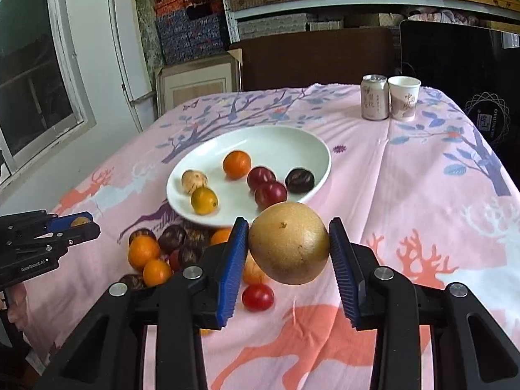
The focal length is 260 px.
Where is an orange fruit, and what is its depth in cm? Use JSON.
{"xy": [238, 162], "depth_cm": 39.0}
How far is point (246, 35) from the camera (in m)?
1.356
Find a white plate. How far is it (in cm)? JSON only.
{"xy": [282, 149], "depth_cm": 45.7}
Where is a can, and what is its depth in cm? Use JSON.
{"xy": [374, 87], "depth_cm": 50.3}
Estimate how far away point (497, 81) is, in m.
0.918
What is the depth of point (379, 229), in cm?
27.9
